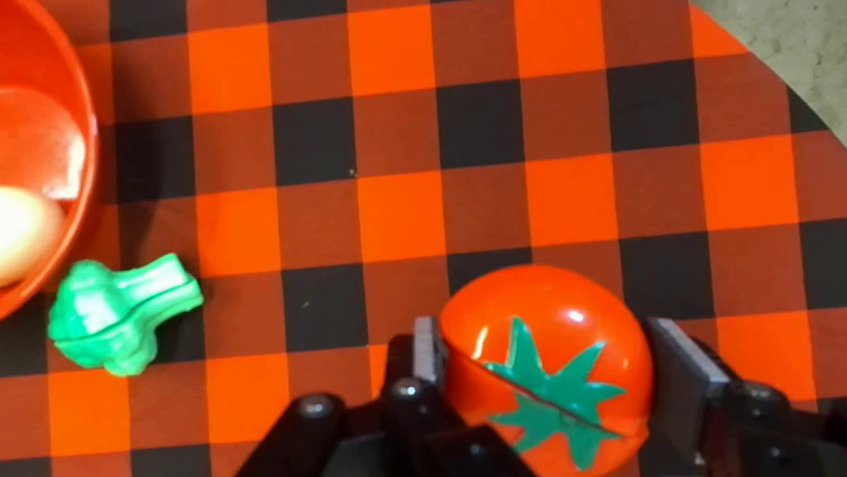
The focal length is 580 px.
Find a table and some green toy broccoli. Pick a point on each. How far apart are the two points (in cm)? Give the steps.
Table: pixel (399, 215), depth ≈ 27.9 cm
Green toy broccoli: pixel (121, 314), depth ≈ 25.1 cm
Gap across the image ≈ 12.6 cm
Depth gap = 27.9 − 25.1 = 2.8 cm
Distance = √(gap across the image² + depth gap²) = √(12.6² + 2.8²) = 12.9 cm
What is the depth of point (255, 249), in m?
0.284
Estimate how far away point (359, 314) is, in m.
0.279
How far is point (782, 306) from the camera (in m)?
0.261
